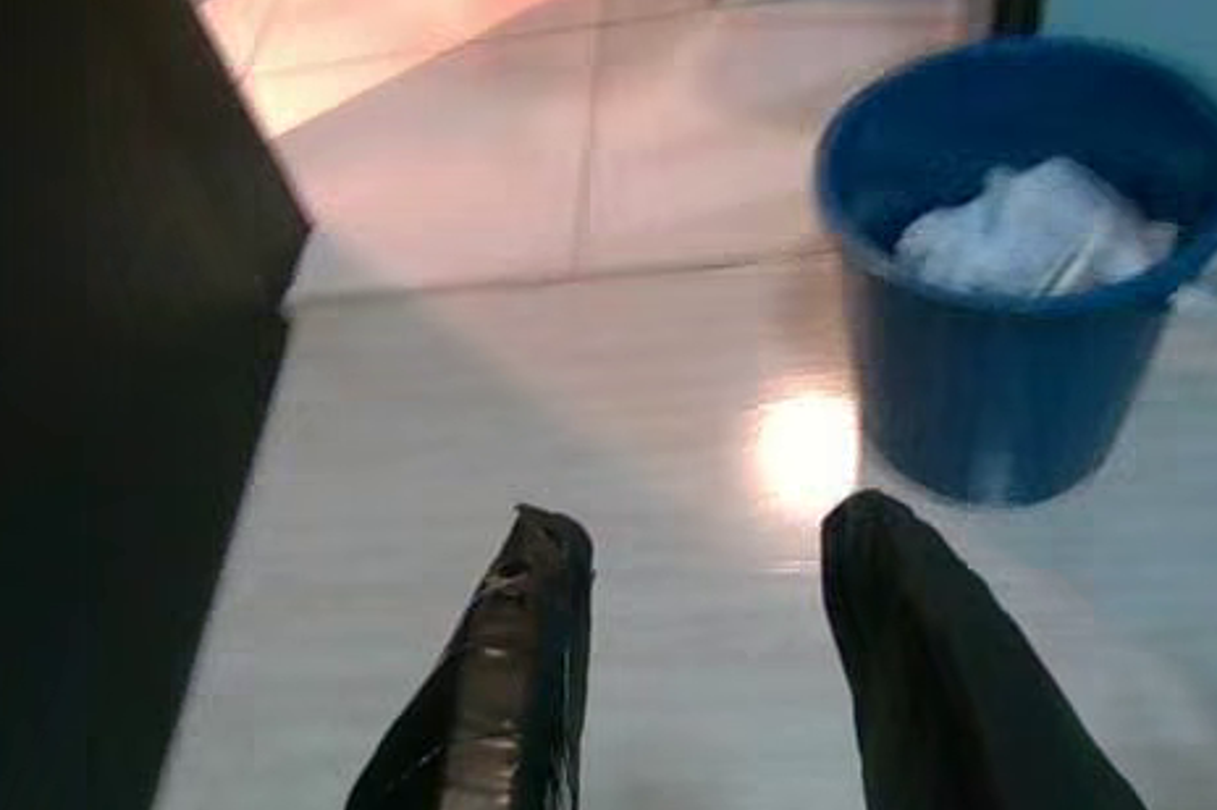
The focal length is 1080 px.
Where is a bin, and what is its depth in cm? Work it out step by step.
Pixel: (1024, 423)
Edges: (819, 148), (1157, 338)
Apparent span = √((1157 − 819)² + (338 − 148)²) = 388 px
Actual span ≈ 26.8 cm
Depth = focal length × actual span ÷ apparent span = 1080 × 26.8 ÷ 388 = 74.6 cm
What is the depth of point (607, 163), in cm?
125.7
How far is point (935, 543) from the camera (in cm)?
9.2
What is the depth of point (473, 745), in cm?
6.7
